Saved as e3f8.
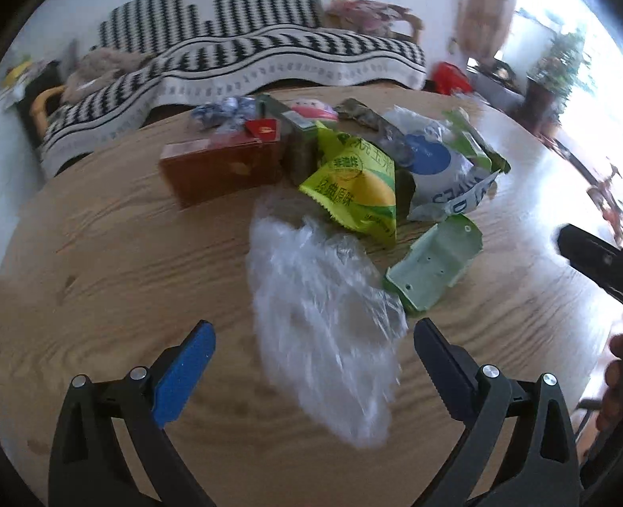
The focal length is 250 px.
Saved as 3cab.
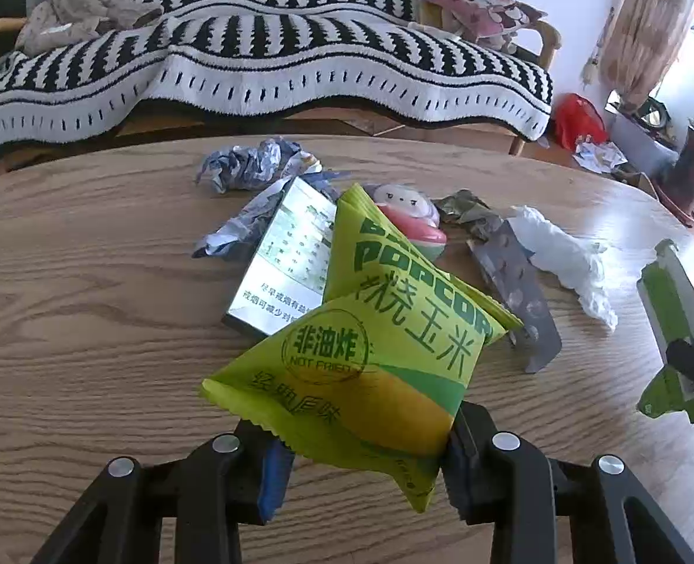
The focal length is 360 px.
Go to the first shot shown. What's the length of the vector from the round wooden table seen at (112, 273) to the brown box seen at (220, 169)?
Approximately 12.6 cm.

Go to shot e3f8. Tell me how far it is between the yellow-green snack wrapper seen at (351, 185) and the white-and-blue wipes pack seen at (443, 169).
Around 8.1 cm, point to point.

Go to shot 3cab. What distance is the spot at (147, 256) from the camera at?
Looks like 21.6 cm.

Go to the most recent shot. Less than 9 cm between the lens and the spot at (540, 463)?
Yes

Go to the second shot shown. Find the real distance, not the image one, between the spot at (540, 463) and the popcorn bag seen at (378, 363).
About 4.5 cm.

